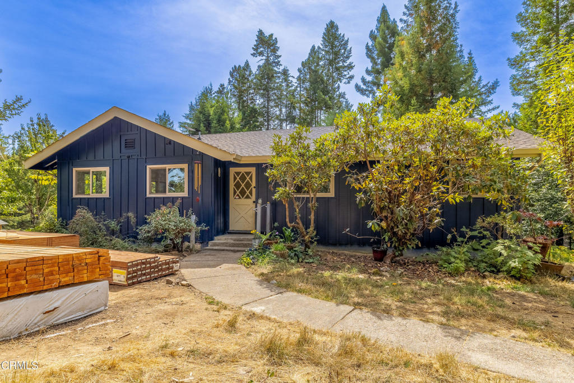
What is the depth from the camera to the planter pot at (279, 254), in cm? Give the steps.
Edges: (272, 252), (288, 252)
Real span across the line of sight ≈ 35.5 cm
Apparent span = 288 - 272 = 16 px
Focal length ≈ 290 px
Depth = focal length · real span / apparent span = 290 · 35.5 / 16 = 643.4 cm
